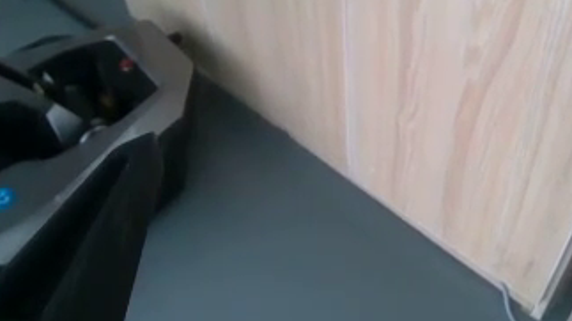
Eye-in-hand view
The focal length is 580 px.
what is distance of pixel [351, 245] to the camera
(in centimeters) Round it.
Approximately 111 cm
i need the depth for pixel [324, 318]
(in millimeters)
Approximately 1025 mm
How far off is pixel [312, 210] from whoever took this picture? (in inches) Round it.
Approximately 46 in
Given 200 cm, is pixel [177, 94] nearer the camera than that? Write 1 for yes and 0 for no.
1
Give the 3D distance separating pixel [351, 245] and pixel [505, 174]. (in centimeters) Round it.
Approximately 37 cm
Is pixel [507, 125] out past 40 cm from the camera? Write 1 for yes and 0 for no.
1
